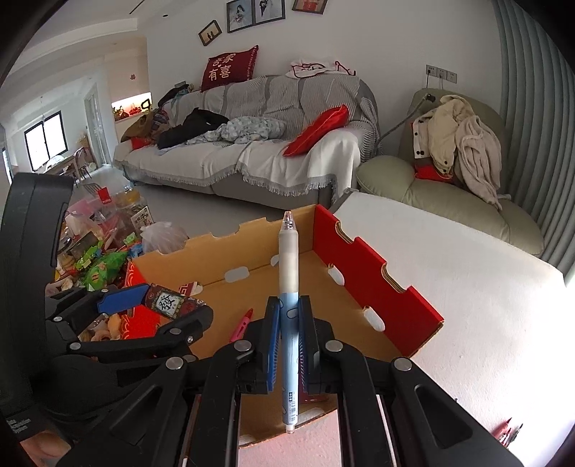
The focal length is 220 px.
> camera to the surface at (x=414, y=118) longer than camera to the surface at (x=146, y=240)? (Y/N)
Y
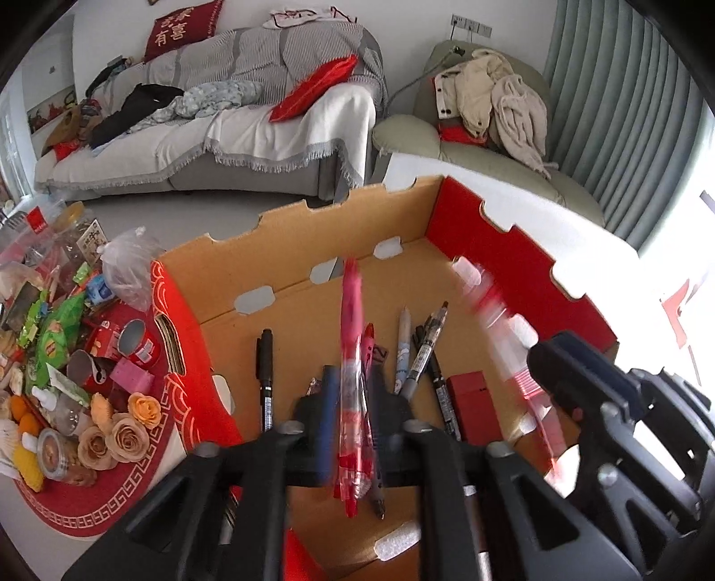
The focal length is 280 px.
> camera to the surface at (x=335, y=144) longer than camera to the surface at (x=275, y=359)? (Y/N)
Y
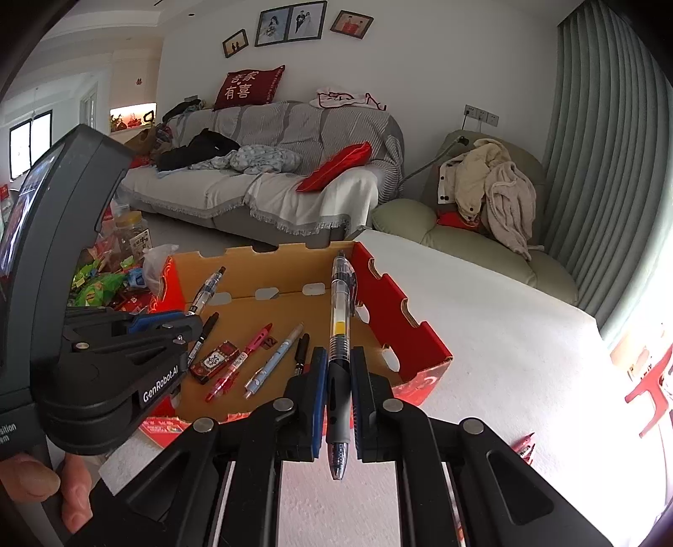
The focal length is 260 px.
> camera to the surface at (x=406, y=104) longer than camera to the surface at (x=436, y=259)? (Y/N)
Y
